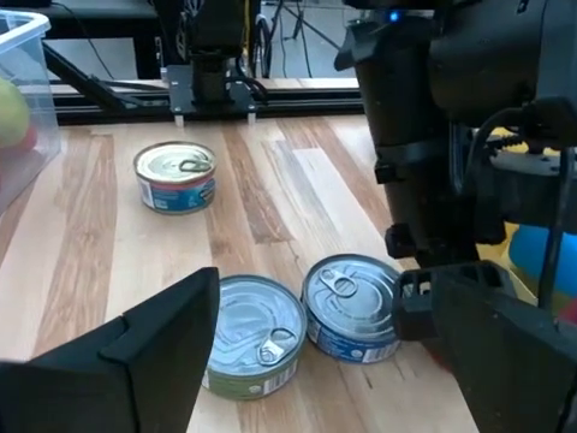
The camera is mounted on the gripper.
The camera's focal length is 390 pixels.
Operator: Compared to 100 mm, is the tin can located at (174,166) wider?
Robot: No.
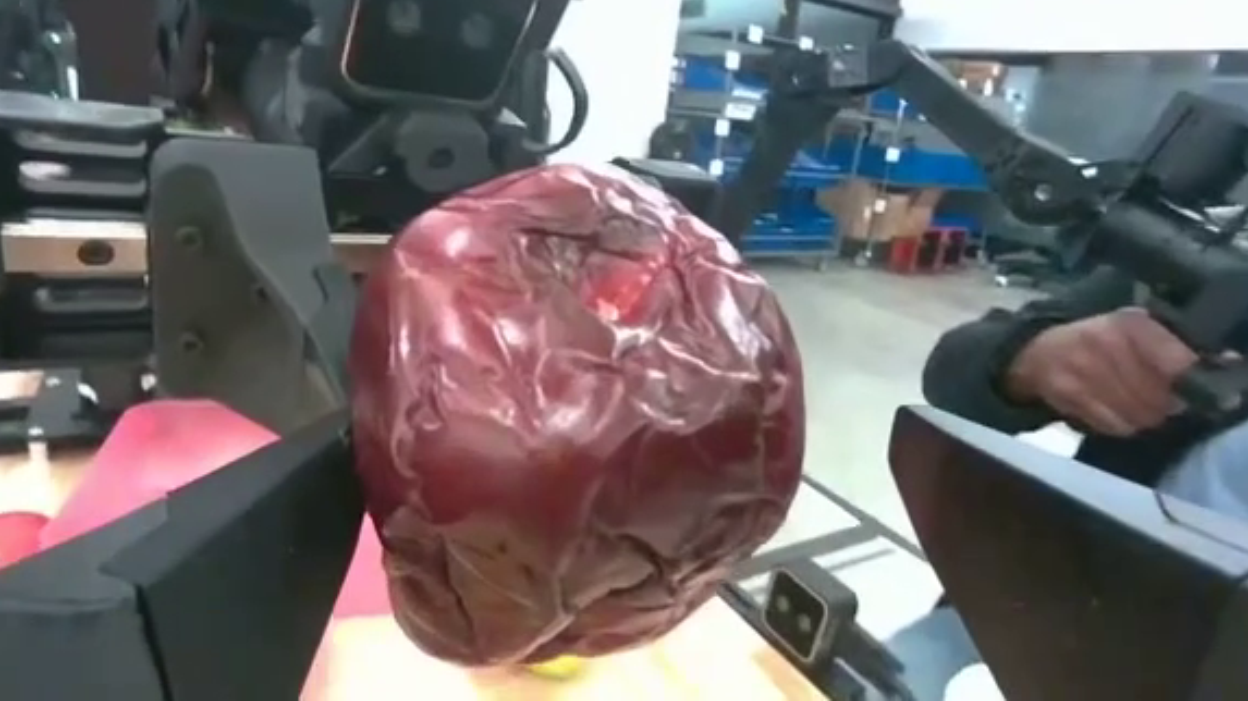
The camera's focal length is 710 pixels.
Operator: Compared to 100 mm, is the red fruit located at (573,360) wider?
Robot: No.
